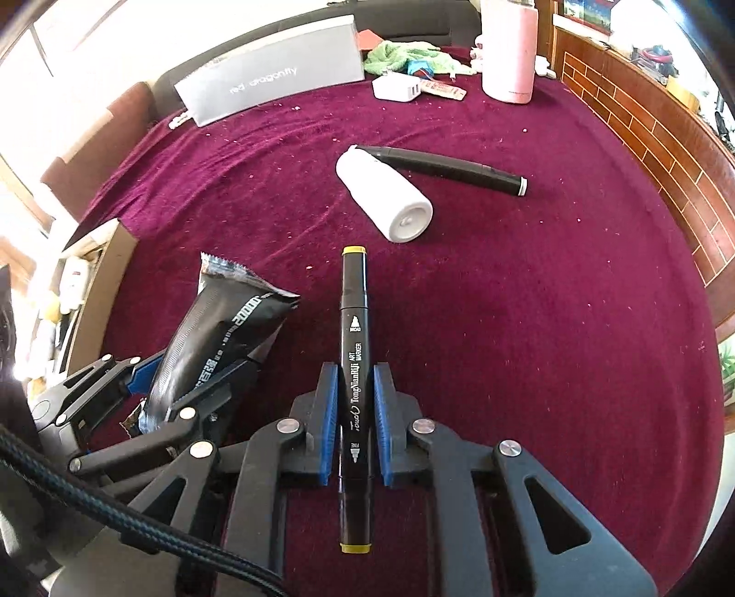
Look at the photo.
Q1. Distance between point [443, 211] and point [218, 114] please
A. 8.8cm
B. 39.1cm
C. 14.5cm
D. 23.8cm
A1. B

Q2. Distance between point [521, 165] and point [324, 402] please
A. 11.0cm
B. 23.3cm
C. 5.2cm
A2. B

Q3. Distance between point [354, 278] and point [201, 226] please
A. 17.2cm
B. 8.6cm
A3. A

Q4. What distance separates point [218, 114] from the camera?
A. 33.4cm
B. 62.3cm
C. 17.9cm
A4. A

